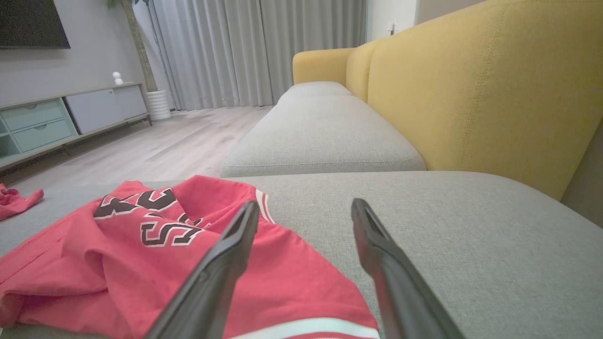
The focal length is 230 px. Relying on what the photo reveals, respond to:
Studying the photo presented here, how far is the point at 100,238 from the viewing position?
18.9 centimetres

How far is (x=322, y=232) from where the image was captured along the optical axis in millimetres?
269

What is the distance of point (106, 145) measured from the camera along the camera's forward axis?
218.8 cm

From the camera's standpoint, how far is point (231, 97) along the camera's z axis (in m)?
3.659

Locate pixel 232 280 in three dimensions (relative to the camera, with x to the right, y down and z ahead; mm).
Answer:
(-24, 31, 79)

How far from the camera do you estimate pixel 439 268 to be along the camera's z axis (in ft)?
0.721

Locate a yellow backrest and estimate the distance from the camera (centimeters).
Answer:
[471,94], 47.7 centimeters

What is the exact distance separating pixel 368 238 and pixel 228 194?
0.212m

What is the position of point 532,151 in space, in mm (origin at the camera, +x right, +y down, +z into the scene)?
(502, -81, 486)

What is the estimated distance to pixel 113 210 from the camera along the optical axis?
0.728 feet

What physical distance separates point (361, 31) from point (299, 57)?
1.218 m

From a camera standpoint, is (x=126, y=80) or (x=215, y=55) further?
(x=215, y=55)

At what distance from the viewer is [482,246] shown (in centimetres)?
24.3

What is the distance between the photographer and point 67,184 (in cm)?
142.2

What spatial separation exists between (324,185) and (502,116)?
40.8 cm

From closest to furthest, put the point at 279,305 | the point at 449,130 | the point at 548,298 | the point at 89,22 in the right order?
the point at 279,305
the point at 548,298
the point at 449,130
the point at 89,22

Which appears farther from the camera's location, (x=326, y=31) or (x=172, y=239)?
(x=326, y=31)

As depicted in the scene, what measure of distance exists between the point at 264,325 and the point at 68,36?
329.5cm
